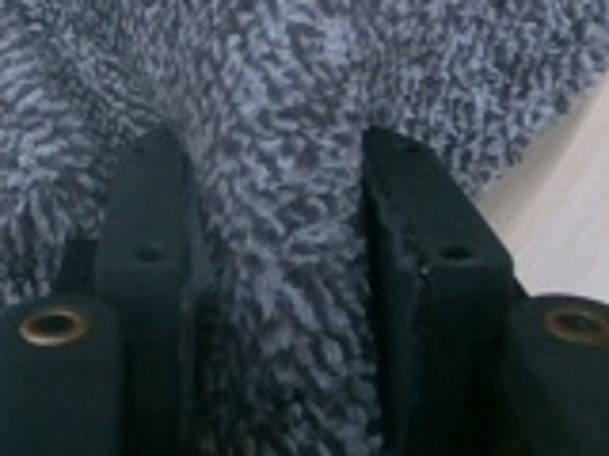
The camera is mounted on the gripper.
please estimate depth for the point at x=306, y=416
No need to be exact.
78 mm
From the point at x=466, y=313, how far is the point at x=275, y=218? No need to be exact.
19 mm
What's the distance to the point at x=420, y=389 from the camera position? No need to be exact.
76 mm
